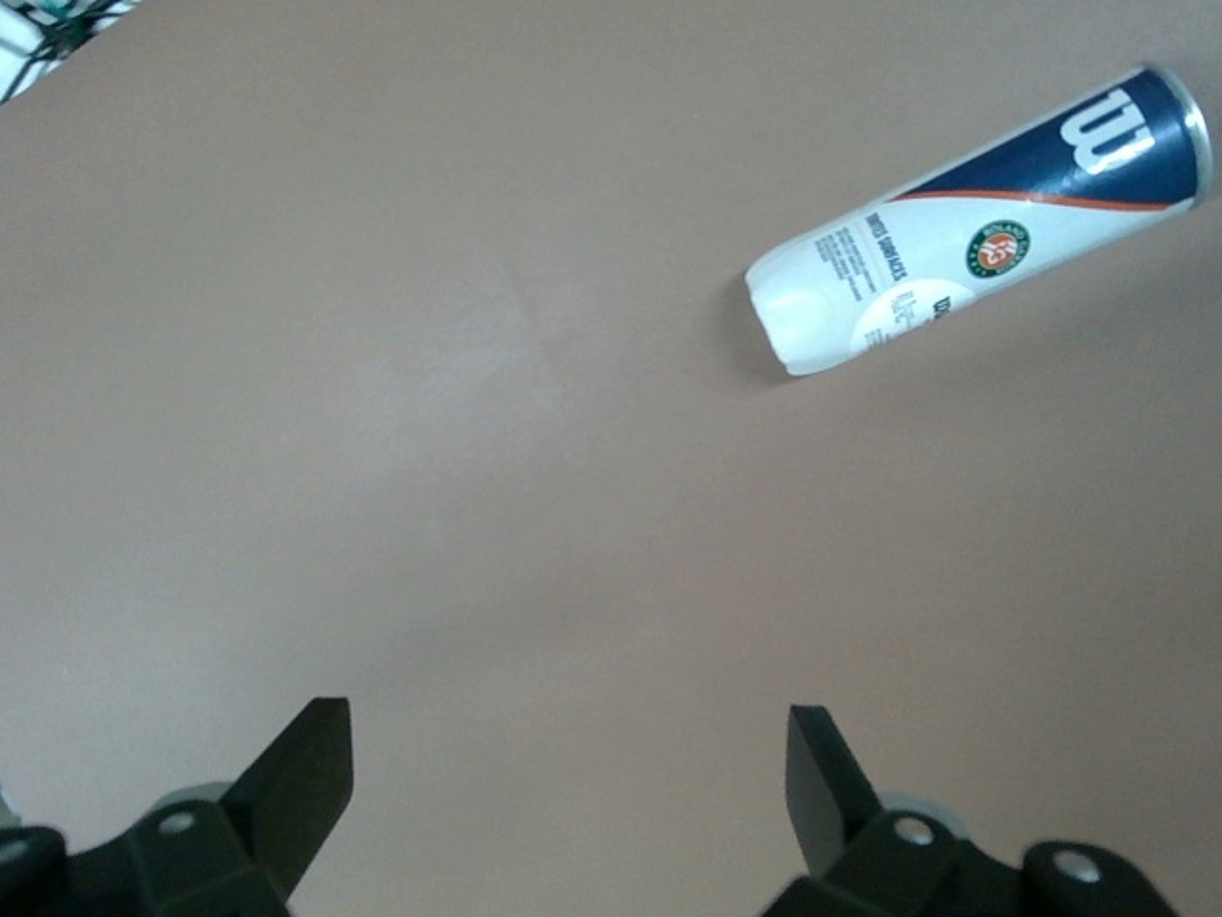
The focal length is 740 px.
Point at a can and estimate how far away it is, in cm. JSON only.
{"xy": [1117, 161], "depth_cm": 34.0}
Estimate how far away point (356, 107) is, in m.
0.496
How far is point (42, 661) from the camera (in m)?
0.712
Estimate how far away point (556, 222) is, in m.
0.483
